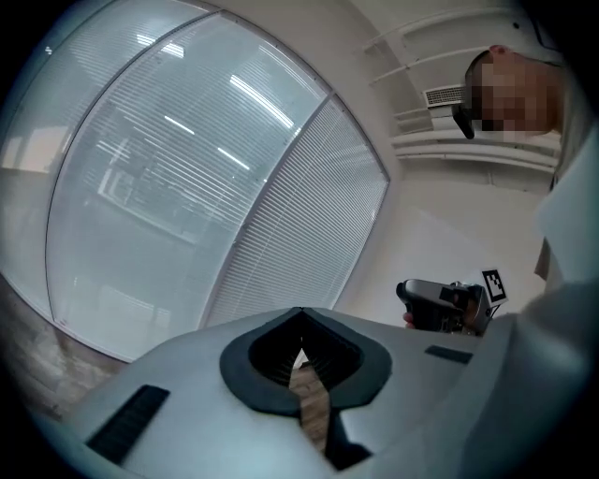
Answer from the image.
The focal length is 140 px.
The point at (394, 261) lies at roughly 1.31 meters from the camera.
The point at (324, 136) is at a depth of 0.84 meters.
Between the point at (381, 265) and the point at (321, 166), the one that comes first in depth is the point at (321, 166).
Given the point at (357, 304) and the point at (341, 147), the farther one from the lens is the point at (357, 304).
